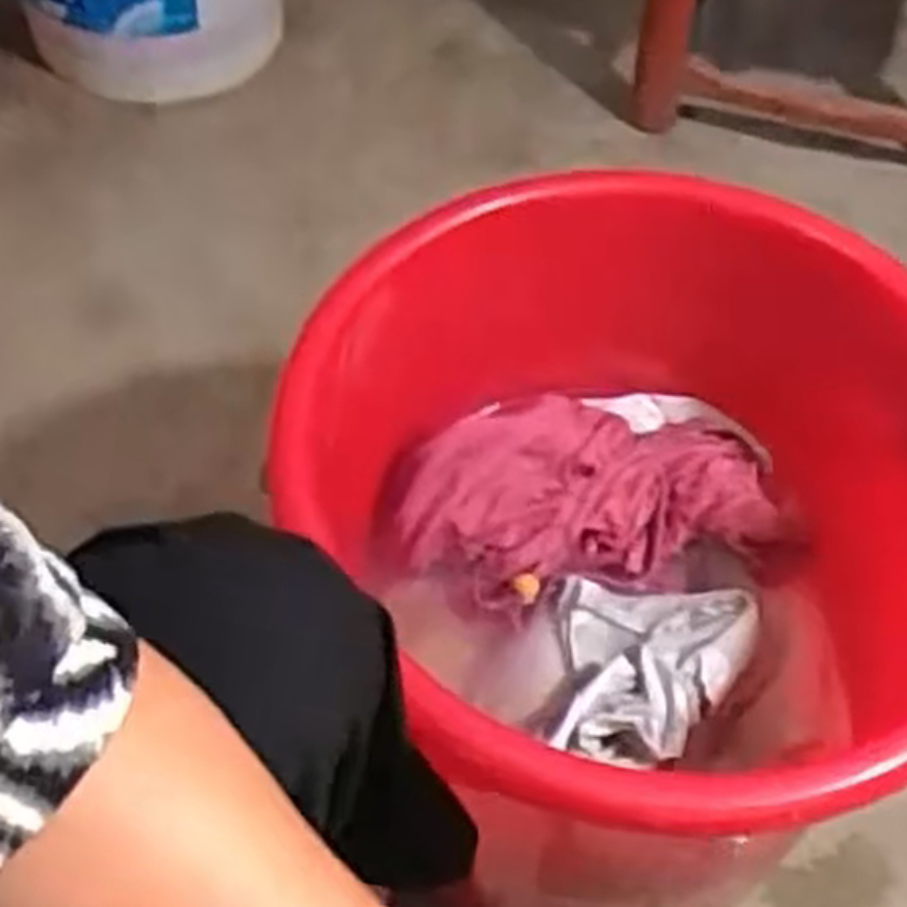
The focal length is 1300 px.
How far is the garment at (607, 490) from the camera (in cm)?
74.5
